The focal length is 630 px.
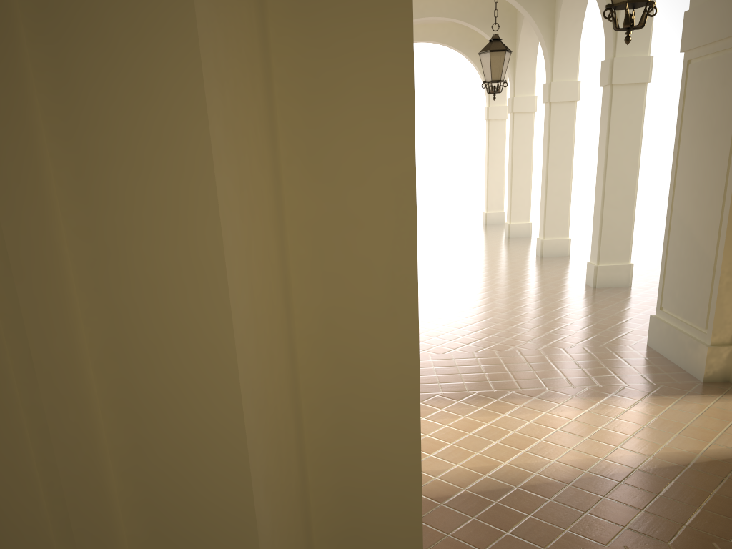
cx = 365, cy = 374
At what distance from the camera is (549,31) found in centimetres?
1405

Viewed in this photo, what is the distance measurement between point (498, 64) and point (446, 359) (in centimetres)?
444

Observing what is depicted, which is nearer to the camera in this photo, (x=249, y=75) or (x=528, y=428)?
(x=249, y=75)

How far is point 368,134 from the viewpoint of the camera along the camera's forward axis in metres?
2.07

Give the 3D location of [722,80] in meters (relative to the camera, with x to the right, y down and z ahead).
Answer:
(3.73, -3.08, 6.55)

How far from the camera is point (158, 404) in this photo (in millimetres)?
1319

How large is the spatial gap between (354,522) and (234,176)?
162 cm

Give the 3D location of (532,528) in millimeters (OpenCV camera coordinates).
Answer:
(1207, 1120, 4547)

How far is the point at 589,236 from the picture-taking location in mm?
18788

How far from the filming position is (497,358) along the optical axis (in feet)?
27.1

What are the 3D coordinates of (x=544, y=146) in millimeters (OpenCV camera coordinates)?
(4291, -5490, 15060)

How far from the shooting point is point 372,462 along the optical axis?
8.12 feet

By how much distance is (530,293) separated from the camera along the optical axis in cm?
1184

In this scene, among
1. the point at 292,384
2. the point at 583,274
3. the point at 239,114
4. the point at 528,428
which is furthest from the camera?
the point at 583,274

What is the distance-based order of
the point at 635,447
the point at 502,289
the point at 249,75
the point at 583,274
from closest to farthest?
the point at 249,75
the point at 635,447
the point at 502,289
the point at 583,274

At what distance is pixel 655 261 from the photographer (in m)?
14.4

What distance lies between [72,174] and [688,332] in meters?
7.70

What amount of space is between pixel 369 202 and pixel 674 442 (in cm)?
471

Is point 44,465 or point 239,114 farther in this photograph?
point 239,114

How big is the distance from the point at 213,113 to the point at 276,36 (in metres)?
0.99

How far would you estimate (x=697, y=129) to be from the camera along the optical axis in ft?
23.2

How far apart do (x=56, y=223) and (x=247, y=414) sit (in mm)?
528
